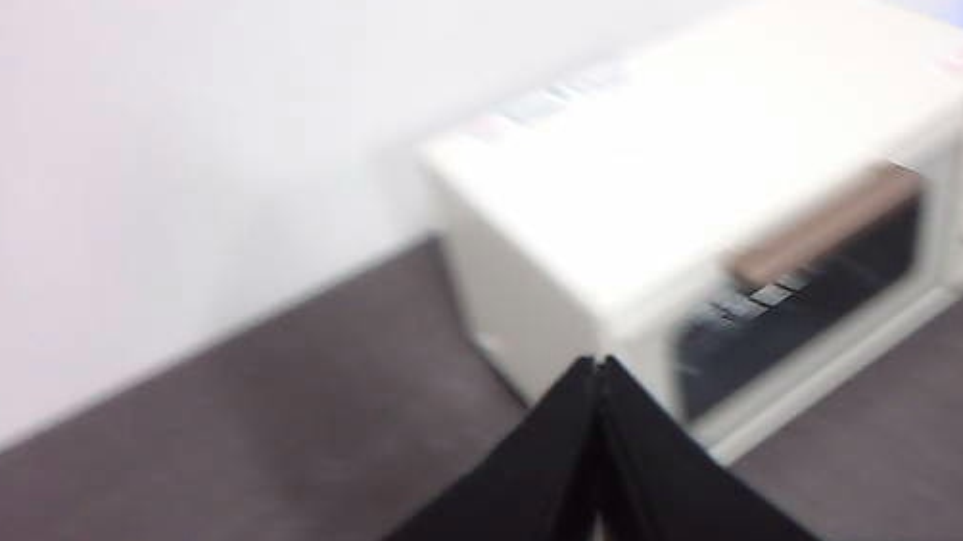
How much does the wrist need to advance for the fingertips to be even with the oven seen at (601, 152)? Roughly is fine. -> About 409 mm
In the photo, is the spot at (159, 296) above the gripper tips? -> Yes
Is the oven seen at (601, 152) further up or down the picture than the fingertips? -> Up
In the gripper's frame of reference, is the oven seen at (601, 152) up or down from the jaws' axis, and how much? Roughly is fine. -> Down 83 mm
